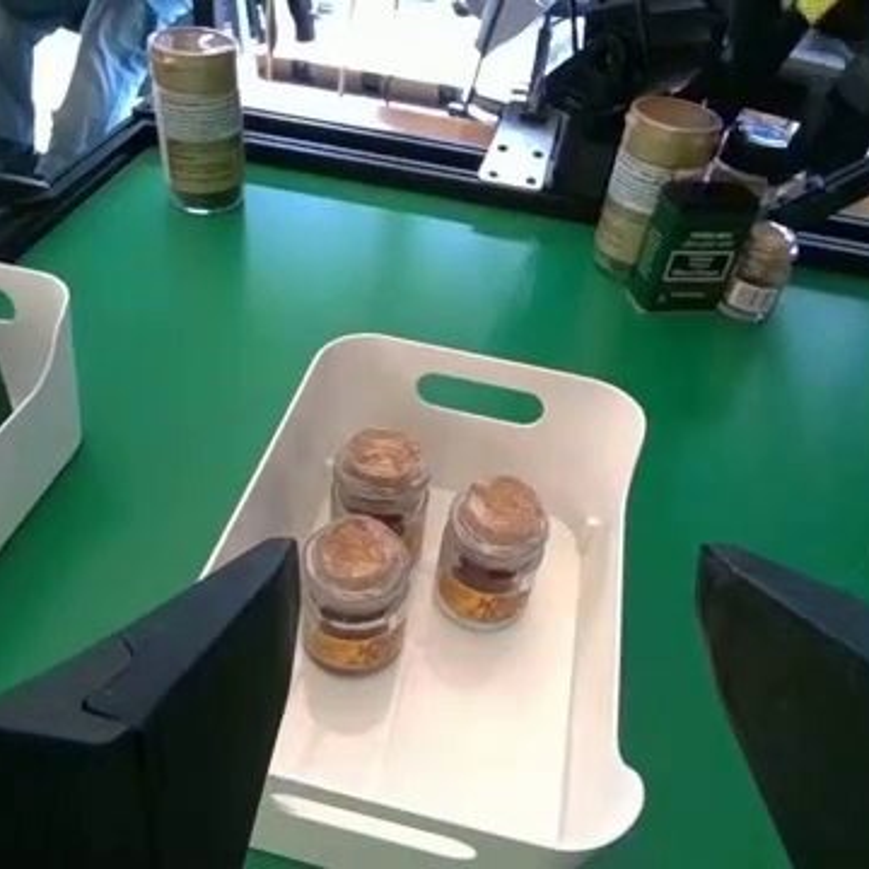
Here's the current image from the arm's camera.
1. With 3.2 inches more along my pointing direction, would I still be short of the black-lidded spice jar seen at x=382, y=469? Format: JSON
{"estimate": true}
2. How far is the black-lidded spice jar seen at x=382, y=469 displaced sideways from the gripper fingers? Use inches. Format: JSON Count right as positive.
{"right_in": -0.8}
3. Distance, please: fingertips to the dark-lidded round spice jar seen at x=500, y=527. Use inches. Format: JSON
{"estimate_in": 7.4}
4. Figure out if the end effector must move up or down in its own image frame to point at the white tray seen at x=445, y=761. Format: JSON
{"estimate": "down"}
